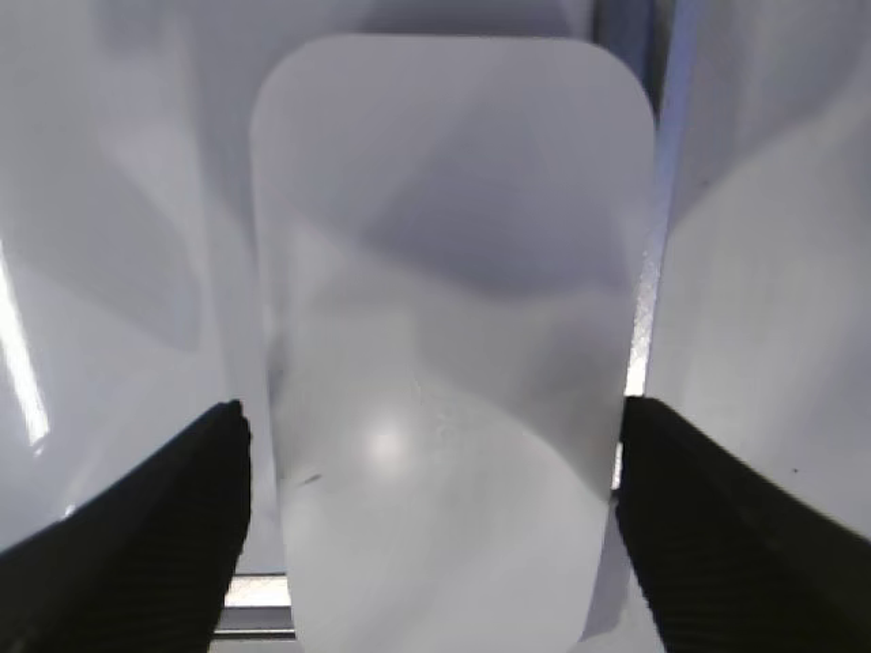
Which horizontal and vertical shift centers the end effector on the white eraser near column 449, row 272? I need it in centimeters. Reply in plain English. -> Go 0.3 centimetres right and 3.3 centimetres up.
